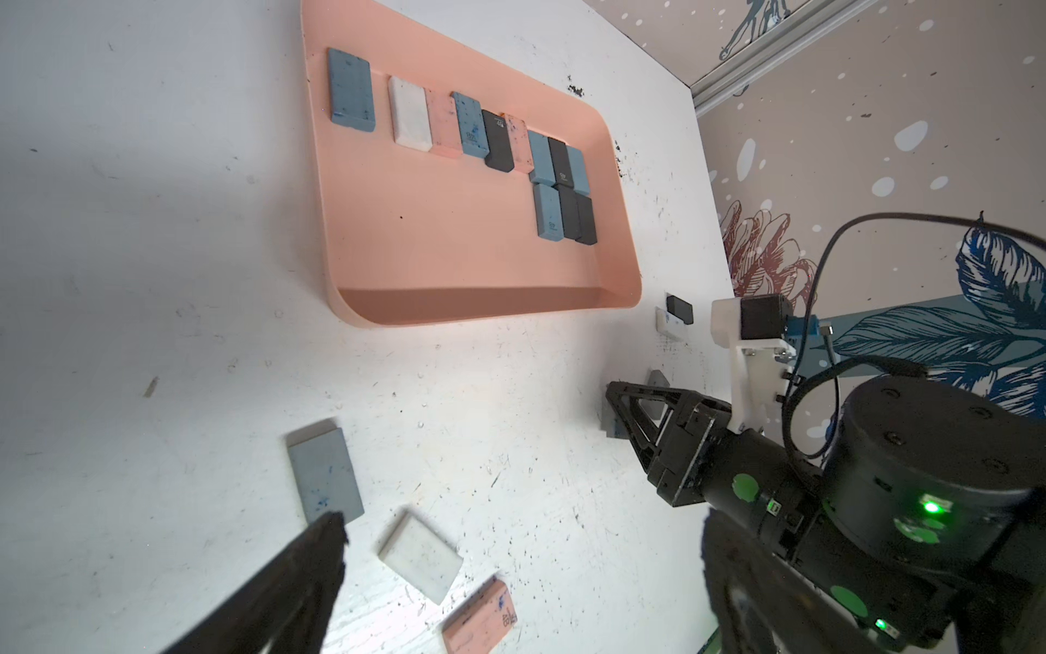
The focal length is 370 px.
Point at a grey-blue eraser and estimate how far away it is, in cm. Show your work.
Location: (350, 69)
Opposite edges: (349, 54), (353, 128)
Apparent size = √((353 − 349)² + (128 − 54)²) = 74 px
Physical size ≈ 4.6 cm
Distance = focal length × physical size ÷ apparent size = 370 × 4.6 ÷ 74 = 23.0 cm
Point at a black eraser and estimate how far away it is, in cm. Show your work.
Location: (499, 157)
Opposite edges: (496, 116), (500, 170)
Apparent size = √((500 − 496)² + (170 − 116)²) = 54 px
Physical size ≈ 4.6 cm
Distance = focal length × physical size ÷ apparent size = 370 × 4.6 ÷ 54 = 31.5 cm
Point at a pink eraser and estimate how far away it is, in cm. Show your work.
Location: (441, 103)
Opposite edges: (441, 93), (446, 156)
Apparent size = √((446 − 441)² + (156 − 93)²) = 63 px
Physical size ≈ 4.7 cm
Distance = focal length × physical size ÷ apparent size = 370 × 4.7 ÷ 63 = 27.6 cm
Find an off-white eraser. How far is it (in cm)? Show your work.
Location: (423, 559)
Opposite edges: (391, 534), (452, 582)
Apparent size = √((452 − 391)² + (582 − 534)²) = 78 px
Physical size ≈ 4.6 cm
Distance = focal length × physical size ÷ apparent size = 370 × 4.6 ÷ 78 = 21.8 cm
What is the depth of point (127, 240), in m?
0.162
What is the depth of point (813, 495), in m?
0.206
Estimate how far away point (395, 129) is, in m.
0.249
